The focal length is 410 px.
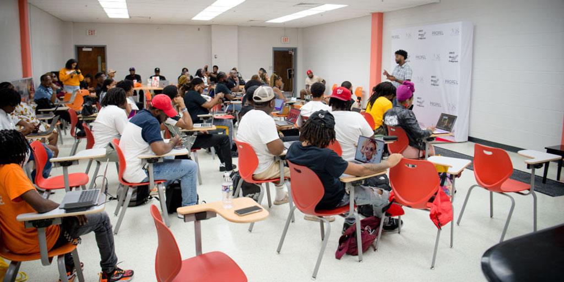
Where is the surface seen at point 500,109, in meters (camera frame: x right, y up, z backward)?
(4.09, 0.59, -7.69)

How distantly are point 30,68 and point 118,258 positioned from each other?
24.0 feet

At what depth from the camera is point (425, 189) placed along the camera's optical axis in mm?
3252

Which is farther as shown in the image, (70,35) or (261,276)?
(70,35)

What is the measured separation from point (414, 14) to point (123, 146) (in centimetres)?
820

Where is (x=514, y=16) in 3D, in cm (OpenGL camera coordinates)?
(407, 218, -720)

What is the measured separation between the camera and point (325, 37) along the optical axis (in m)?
14.8

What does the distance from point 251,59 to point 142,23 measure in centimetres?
422

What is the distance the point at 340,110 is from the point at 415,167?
1.11 m

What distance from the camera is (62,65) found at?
14.0m

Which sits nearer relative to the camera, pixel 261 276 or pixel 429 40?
pixel 261 276

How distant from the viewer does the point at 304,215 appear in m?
4.34

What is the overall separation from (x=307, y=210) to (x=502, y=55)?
618cm

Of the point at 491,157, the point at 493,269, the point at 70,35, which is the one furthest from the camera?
the point at 70,35

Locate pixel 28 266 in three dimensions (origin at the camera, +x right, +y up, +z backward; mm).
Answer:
(-1998, -992, -3242)

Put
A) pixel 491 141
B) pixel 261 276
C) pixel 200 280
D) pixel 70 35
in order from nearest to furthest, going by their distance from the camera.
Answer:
pixel 200 280
pixel 261 276
pixel 491 141
pixel 70 35

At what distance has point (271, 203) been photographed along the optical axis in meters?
4.62

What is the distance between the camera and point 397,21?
10.6m

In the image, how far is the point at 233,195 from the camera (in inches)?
180

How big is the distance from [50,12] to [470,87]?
1102cm

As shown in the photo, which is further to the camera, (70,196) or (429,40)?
(429,40)

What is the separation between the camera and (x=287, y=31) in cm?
1673

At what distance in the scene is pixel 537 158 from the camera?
3.62 metres
